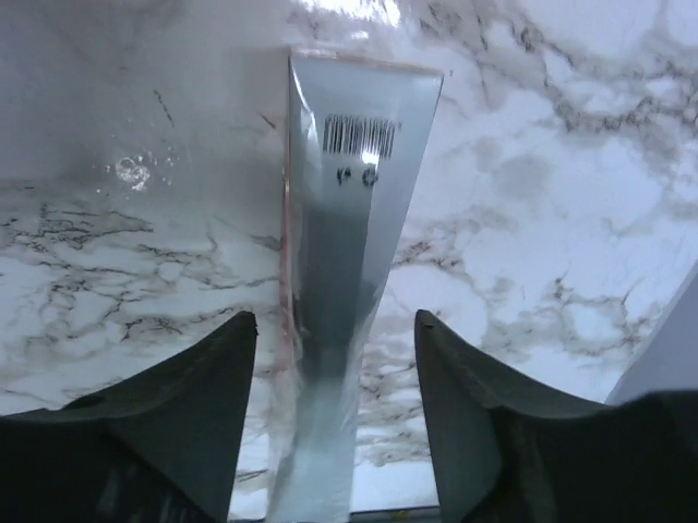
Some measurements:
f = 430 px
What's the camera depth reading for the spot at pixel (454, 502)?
9.3 cm.
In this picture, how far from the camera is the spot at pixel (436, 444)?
11.0 cm.
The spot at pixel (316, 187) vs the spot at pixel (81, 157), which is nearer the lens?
The spot at pixel (316, 187).
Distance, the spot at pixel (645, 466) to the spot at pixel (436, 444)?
7.8 cm.
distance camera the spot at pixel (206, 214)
17.6 cm.
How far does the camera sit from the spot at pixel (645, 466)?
3.8 cm.
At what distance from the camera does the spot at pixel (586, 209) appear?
21.4 cm.
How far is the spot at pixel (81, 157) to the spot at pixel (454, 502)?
16.5 cm.
